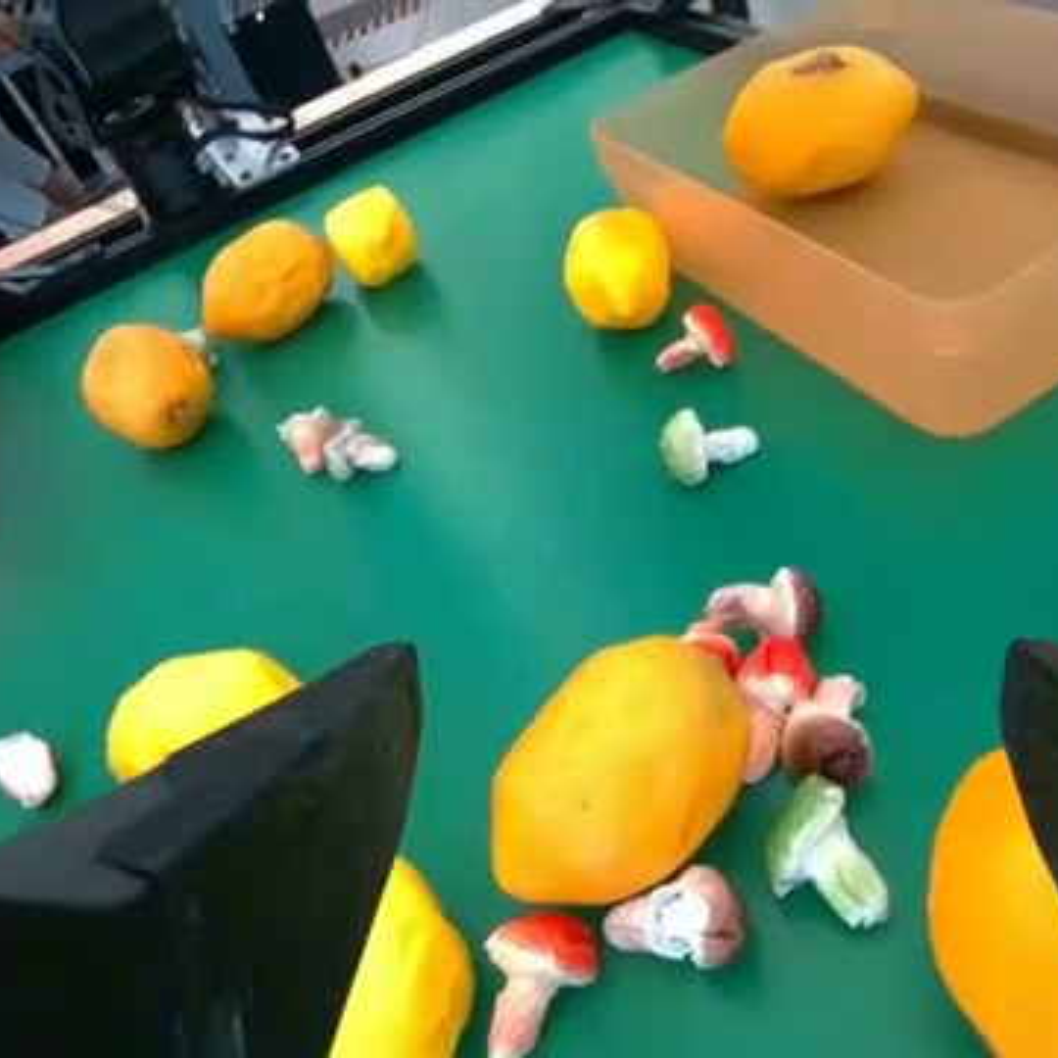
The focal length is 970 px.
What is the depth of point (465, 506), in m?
0.40
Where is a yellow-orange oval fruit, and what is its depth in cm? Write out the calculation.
Pixel: (624, 762)
Endpoints: (526, 900), (713, 658)
Size in pixels = √((713 - 526)² + (900 - 658)²) = 306 px
Physical size ≈ 7.7 cm
Depth = focal length · physical size / size in pixels = 970 · 7.7 / 306 = 24.4 cm
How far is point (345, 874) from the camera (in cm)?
8.7
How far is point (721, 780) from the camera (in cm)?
24.9
